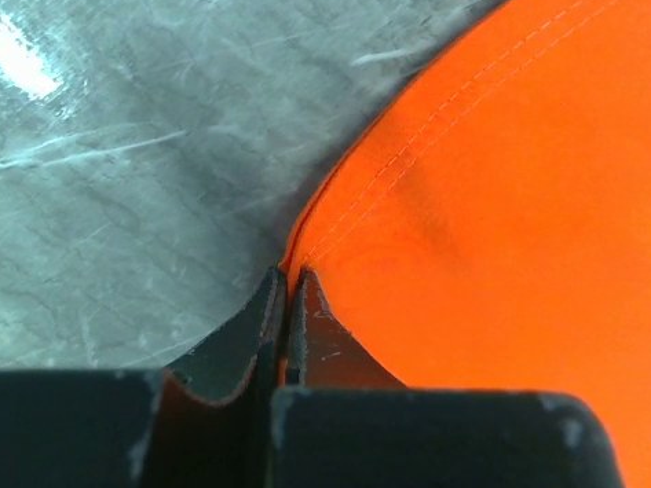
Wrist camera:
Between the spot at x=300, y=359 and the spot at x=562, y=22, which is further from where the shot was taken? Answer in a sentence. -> Of the spot at x=562, y=22 and the spot at x=300, y=359, the more distant from the viewpoint is the spot at x=562, y=22.
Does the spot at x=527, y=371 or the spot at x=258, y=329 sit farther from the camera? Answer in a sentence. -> Checking the spot at x=527, y=371 against the spot at x=258, y=329, the farther from the camera turns out to be the spot at x=527, y=371.
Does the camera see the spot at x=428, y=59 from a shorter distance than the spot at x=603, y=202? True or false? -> true
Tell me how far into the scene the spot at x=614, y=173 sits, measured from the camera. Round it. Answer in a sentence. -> The range from the camera to the spot at x=614, y=173 is 18 cm.
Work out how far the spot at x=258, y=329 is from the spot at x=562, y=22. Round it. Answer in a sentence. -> In the real scene, the spot at x=258, y=329 and the spot at x=562, y=22 are separated by 12 cm, point to point.
